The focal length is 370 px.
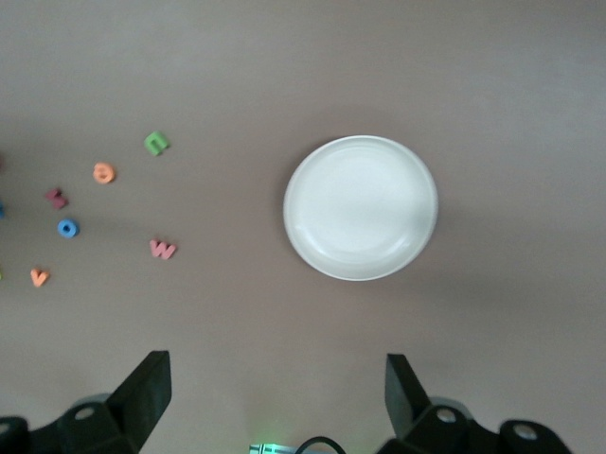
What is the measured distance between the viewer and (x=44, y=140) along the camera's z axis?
48.7 cm

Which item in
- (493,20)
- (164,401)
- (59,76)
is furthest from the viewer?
(59,76)

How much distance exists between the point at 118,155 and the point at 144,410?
446 mm

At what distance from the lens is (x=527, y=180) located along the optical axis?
488 millimetres

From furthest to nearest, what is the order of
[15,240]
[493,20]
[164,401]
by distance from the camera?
[15,240] > [493,20] > [164,401]

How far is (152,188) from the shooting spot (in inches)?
19.85

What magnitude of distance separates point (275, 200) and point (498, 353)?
0.42 metres

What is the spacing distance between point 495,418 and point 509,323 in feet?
0.60

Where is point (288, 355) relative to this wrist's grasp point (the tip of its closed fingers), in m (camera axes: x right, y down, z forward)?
(-0.016, 0.142, 0.418)

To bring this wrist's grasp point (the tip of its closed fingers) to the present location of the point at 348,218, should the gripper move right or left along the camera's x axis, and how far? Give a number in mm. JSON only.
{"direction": "right", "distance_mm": 71}

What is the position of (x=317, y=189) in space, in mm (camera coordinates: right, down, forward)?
(16, -52, 494)

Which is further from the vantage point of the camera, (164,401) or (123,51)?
(123,51)

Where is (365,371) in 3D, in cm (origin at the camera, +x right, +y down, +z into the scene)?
(9.6, 23.0, 58.8)

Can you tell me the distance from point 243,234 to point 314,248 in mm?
103

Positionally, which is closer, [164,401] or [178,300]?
[164,401]

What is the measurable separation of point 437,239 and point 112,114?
471mm

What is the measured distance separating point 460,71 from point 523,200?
195mm

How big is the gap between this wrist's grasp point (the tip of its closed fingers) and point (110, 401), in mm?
71

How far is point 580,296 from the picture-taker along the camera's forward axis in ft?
1.76

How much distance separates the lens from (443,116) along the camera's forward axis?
46.6 centimetres

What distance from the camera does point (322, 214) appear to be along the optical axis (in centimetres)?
50.6

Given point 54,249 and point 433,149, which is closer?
point 433,149

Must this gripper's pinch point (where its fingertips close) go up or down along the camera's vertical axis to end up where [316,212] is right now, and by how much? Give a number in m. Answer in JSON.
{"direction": "up", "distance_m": 0.082}

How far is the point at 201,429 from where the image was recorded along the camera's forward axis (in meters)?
0.64

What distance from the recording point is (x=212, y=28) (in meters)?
0.44

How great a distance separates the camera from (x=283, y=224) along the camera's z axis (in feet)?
1.69

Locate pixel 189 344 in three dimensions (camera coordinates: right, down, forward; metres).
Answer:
(-0.184, 0.186, 0.582)
